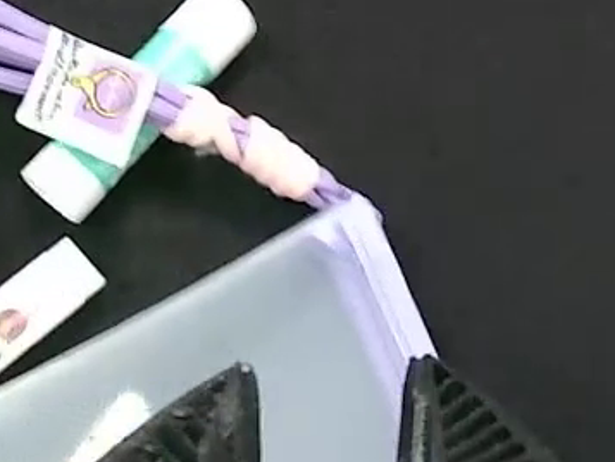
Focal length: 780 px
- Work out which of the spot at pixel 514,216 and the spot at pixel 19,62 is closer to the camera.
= spot at pixel 19,62
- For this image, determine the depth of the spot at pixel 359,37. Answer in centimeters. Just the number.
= 27
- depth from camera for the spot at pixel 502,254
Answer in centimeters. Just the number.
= 27
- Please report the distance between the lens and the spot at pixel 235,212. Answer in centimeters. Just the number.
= 25
